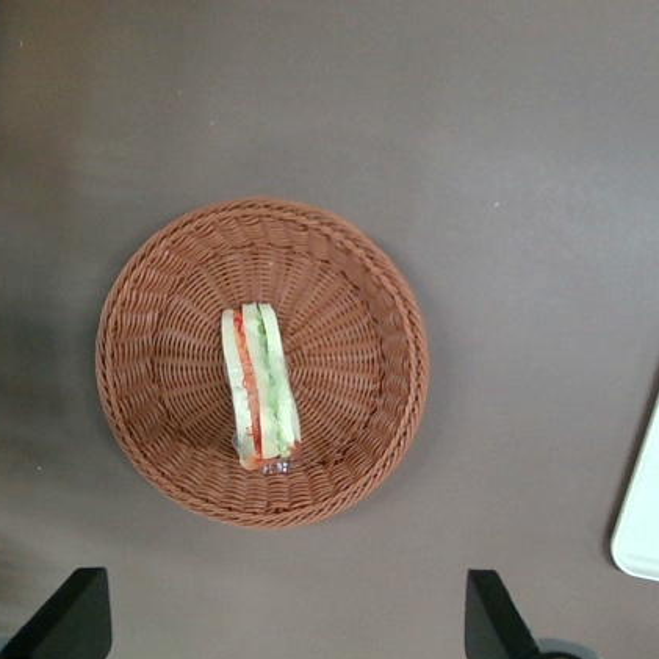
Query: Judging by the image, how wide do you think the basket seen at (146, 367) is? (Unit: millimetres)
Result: 295 mm
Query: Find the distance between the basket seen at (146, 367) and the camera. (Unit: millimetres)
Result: 578 mm
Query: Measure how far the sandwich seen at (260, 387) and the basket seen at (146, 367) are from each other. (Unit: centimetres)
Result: 13.9 cm
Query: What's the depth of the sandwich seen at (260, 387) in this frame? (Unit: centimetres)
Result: 50.8 cm
